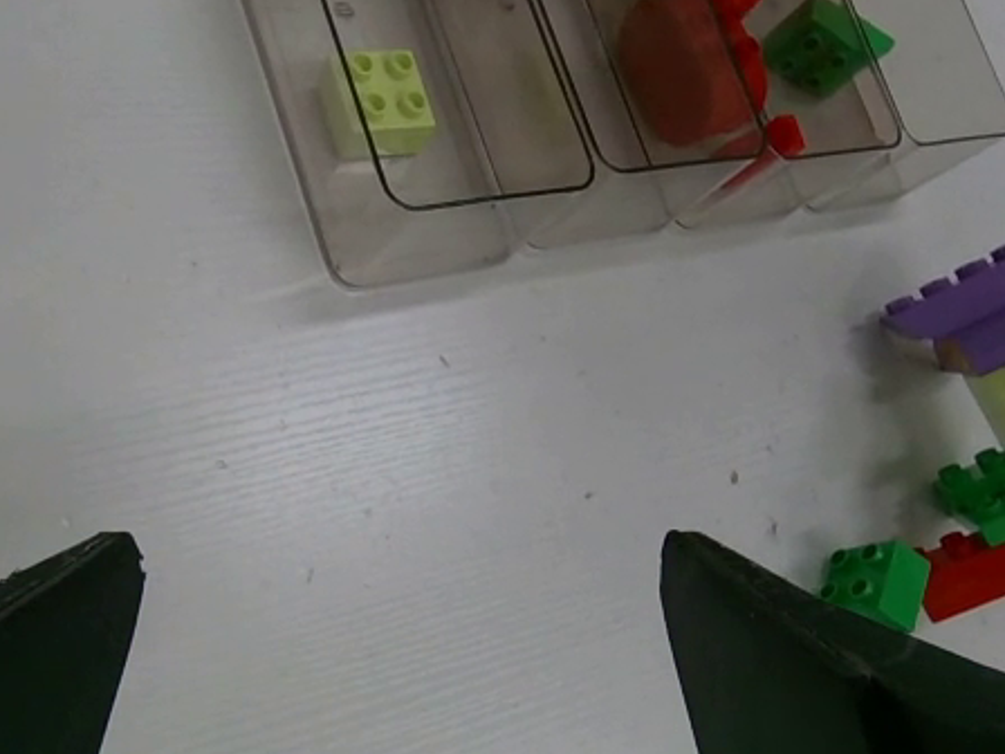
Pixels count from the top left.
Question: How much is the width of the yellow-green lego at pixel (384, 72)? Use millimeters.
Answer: 37 mm

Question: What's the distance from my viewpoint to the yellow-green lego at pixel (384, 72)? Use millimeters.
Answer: 315 mm

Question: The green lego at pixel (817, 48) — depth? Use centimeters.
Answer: 40.5 cm

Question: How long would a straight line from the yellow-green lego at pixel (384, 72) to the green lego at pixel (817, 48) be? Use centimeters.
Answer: 22.3 cm

